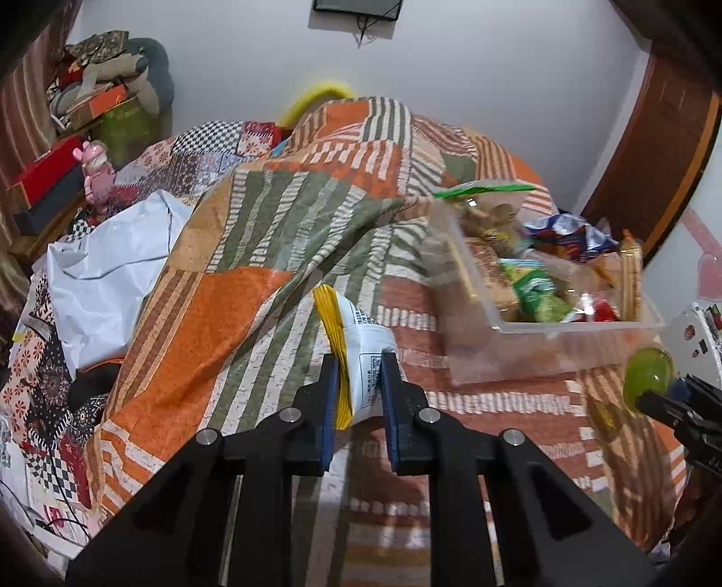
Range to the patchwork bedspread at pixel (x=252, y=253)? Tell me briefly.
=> Roughly 0.22 metres from the viewpoint.
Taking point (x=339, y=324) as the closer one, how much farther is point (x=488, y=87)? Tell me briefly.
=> That's about 1.02 metres.
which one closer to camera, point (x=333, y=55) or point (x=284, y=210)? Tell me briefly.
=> Point (x=284, y=210) sits closer.
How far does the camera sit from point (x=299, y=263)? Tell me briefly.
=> It's about 0.22 metres away.
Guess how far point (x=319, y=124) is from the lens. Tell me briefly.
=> 0.61 metres, roughly.
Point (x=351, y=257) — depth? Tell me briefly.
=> 0.24 metres from the camera.
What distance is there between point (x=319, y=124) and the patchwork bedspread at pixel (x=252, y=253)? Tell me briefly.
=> I'd say 0.55 metres.
